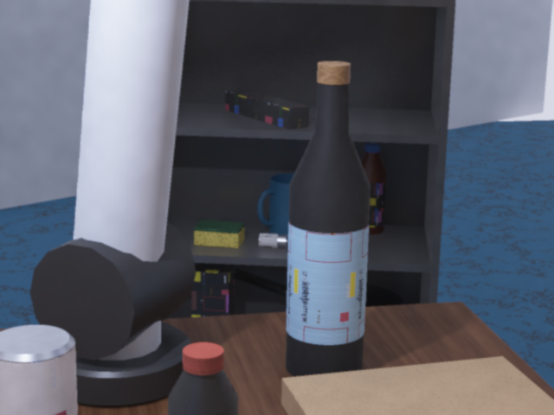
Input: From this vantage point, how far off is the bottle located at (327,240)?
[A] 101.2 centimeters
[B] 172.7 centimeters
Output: [A]
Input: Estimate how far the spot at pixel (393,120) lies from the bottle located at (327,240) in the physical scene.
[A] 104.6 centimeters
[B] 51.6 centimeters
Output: [A]
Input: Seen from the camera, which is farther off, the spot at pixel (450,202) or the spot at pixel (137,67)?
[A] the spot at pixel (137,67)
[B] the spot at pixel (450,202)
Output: [B]
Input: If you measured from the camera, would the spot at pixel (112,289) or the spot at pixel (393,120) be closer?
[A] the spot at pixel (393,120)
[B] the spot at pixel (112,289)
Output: [B]
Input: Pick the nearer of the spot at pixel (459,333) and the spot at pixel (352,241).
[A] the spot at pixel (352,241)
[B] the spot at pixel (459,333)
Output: [A]
